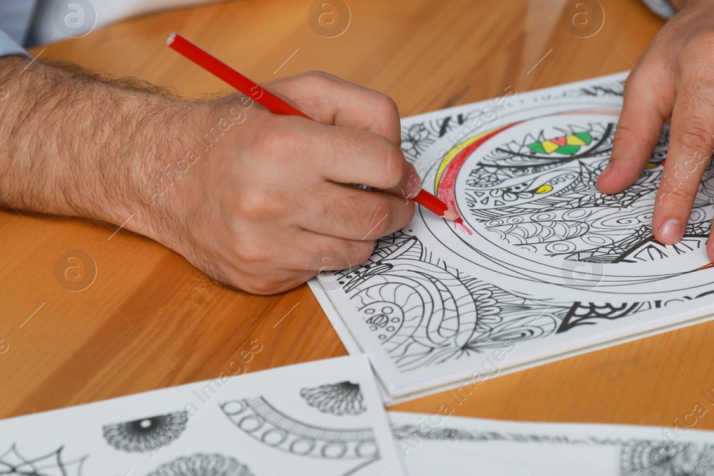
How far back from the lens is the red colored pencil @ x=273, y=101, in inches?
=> 19.4 in
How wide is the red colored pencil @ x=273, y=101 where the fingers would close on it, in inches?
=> 0.2 in
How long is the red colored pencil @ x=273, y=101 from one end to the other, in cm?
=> 14.5 cm
